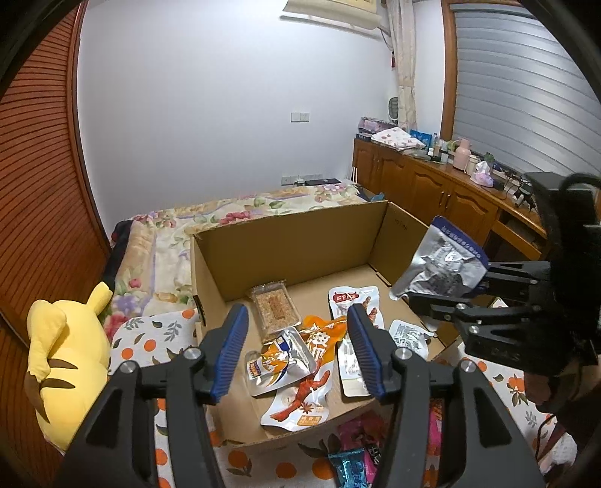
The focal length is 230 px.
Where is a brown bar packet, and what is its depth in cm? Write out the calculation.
Location: (274, 309)
Endpoints: (258, 315), (293, 303)
Size in the image = √((293 − 258)² + (315 − 303)²) = 37 px
Physical size ≈ 5.0 cm
Distance from the camera = focal length × physical size / size in the image = 230 × 5.0 / 37 = 31.1 cm
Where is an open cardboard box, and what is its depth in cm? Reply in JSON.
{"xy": [293, 240], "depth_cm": 32.5}
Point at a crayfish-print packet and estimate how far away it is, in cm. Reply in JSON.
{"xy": [304, 405], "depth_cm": 19.5}
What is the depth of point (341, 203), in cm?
129.9
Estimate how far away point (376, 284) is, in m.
0.371
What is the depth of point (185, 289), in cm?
70.9
